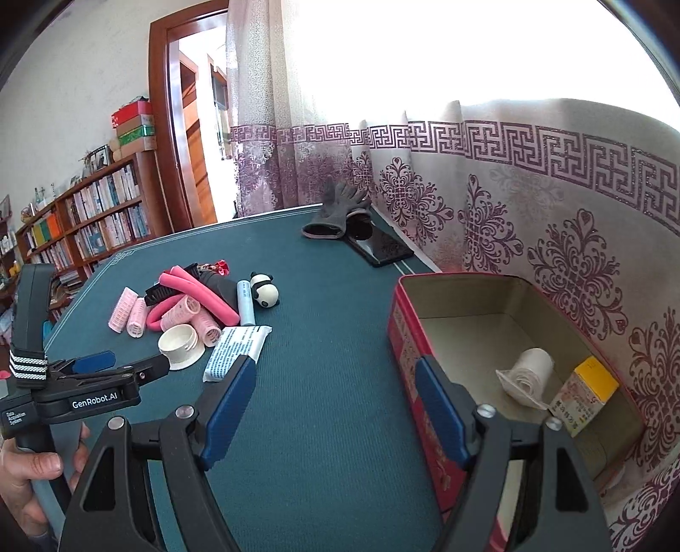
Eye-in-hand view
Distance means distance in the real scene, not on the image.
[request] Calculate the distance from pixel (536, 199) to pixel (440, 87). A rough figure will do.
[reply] 0.20 m
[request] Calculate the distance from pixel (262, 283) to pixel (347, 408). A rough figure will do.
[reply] 0.19 m
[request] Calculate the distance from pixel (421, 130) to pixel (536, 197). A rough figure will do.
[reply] 0.20 m
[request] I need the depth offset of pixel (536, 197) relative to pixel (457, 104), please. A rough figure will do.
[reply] -0.07 m
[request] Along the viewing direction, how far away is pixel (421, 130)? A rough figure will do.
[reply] 0.31 m
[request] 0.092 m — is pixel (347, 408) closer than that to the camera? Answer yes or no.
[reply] no
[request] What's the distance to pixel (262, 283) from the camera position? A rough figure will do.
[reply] 0.33 m
